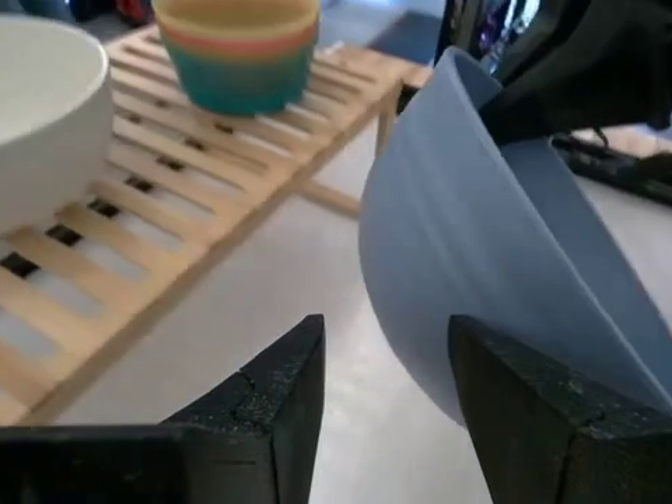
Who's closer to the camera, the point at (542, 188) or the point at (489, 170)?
Comparing the point at (542, 188) with the point at (489, 170), the nearer to the camera is the point at (489, 170).
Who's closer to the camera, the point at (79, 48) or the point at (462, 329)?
Comparing the point at (79, 48) with the point at (462, 329), the nearer to the camera is the point at (462, 329).
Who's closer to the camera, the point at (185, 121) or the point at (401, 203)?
Comparing the point at (185, 121) with the point at (401, 203), the nearer to the camera is the point at (401, 203).
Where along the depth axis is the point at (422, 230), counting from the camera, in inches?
The depth at the point at (422, 230) is 4.6 inches.
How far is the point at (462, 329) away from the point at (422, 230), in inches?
The real-world distance between the point at (462, 329) and the point at (422, 230) is approximately 1.2 inches.
